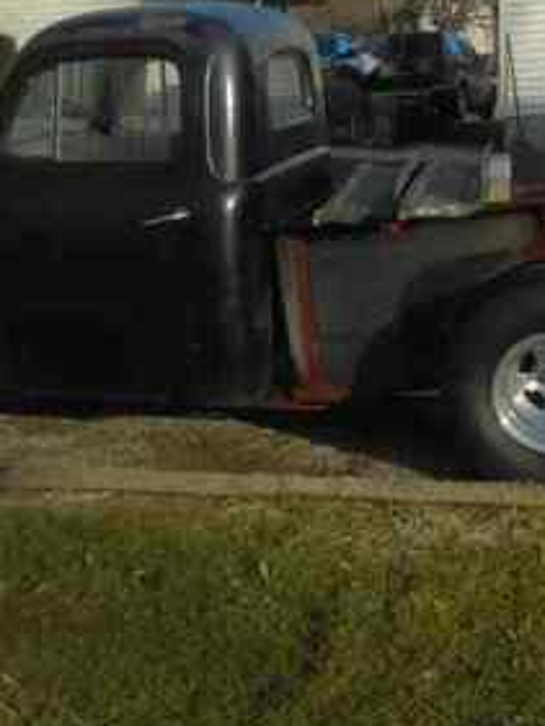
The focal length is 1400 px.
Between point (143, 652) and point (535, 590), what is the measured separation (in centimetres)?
122

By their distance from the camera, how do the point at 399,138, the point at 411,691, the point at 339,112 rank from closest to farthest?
the point at 411,691 < the point at 339,112 < the point at 399,138

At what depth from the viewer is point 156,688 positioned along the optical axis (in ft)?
12.9

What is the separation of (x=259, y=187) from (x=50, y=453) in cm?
152

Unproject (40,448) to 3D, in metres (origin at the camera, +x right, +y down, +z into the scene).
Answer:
(-1.01, 0.37, 6.16)

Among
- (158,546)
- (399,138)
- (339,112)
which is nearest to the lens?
(158,546)

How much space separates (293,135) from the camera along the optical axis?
20.1 feet

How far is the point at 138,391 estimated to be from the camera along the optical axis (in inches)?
223

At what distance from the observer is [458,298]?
533 centimetres

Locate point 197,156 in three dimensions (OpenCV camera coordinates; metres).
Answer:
(-0.29, -0.81, 5.41)

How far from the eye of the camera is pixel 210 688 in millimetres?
3917

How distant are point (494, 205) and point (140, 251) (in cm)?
139

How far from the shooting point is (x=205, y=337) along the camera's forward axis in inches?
216

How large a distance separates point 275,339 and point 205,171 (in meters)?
0.72

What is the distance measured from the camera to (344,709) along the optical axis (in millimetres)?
3771

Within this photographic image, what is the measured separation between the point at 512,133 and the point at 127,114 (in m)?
12.6

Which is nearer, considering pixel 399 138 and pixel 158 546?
pixel 158 546

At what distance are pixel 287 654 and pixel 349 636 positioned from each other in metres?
0.21

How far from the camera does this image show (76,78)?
559 cm

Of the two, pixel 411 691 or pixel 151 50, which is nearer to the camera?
pixel 411 691

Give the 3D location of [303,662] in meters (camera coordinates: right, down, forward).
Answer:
(0.09, 0.84, 4.03)

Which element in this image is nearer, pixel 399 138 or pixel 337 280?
pixel 337 280

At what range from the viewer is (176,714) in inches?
149
